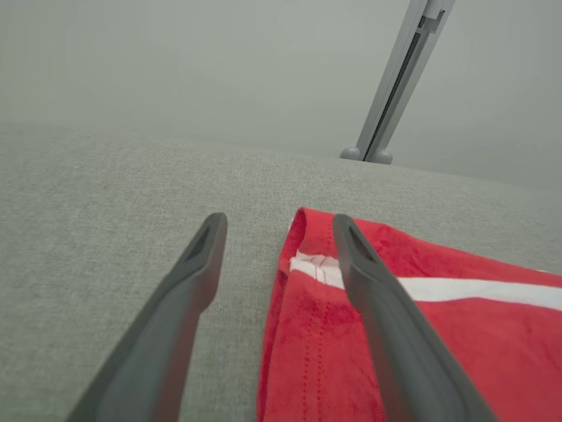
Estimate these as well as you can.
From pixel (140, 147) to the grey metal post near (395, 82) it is 47.4 cm.
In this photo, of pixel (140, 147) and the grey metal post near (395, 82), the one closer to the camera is pixel (140, 147).
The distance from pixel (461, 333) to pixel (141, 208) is 18.5 cm.
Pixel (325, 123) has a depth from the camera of 55.0 cm.
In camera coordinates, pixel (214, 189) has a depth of 20.8 cm.
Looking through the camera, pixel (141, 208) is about 18.2 cm away.
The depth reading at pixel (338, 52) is 46.7 cm.
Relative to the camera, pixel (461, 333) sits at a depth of 12.4 cm.
